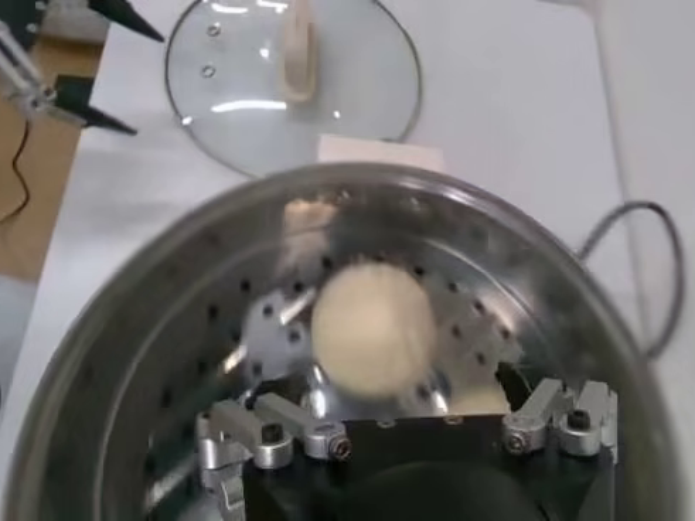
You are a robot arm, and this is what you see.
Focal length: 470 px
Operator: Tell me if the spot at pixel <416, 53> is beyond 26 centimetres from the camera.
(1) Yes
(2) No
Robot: (1)
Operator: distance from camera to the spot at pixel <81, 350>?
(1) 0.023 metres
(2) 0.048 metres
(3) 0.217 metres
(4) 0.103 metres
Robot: (3)
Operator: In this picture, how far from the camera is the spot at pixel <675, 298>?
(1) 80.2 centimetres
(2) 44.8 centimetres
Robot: (2)
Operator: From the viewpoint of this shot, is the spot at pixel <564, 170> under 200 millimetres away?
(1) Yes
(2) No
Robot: (2)
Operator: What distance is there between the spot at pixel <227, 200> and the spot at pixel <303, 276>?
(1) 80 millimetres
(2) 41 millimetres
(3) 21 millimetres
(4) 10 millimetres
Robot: (1)
